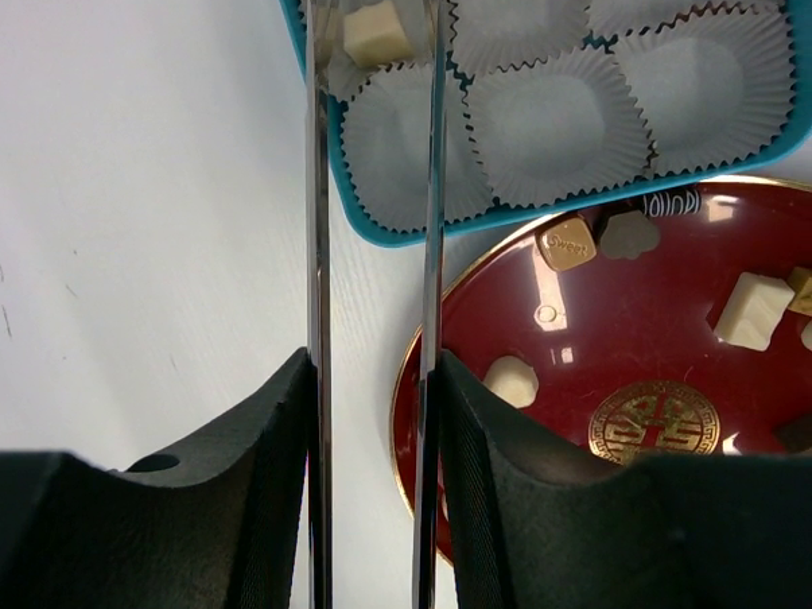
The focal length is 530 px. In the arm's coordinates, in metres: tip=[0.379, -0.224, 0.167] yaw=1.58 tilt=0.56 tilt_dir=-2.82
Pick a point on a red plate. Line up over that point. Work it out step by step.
Red plate: at (628, 338)
Spot straight below the gripper: (426, 238)
Error right in the image ≈ 0.113 m
Error up in the image ≈ -0.049 m
Image right, in the arm's axes = (cos(yaw), sin(yaw)) = (cos(1.58), sin(1.58)) = (-0.009, 1.000)
Image up, in the arm's axes = (-sin(yaw), cos(yaw)) = (-1.000, -0.009)
Move = error right × image right + error up × image up = 0.113 × (-0.009, 1.000) + (-0.049) × (-1.000, -0.009) = (0.048, 0.113) m
New position = tip + move = (0.379, -0.224) + (0.048, 0.113) = (0.427, -0.111) m
Length of the move = √(0.048² + 0.113²) = 0.123 m
Already lined up (within 0.02 m)? 0.123 ≥ 0.02, so no
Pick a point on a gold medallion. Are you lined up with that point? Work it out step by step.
Gold medallion: at (651, 415)
Spot straight below the gripper: (426, 238)
Error right in the image ≈ 0.133 m
Error up in the image ≈ -0.097 m
Image right, in the arm's axes = (cos(yaw), sin(yaw)) = (cos(1.58), sin(1.58)) = (-0.009, 1.000)
Image up, in the arm's axes = (-sin(yaw), cos(yaw)) = (-1.000, -0.009)
Move = error right × image right + error up × image up = 0.133 × (-0.009, 1.000) + (-0.097) × (-1.000, -0.009) = (0.096, 0.134) m
New position = tip + move = (0.379, -0.224) + (0.096, 0.134) = (0.475, -0.090) m
Length of the move = √(0.096² + 0.134²) = 0.165 m
Lined up (within 0.02 m)? 0.165 ≥ 0.02, so no
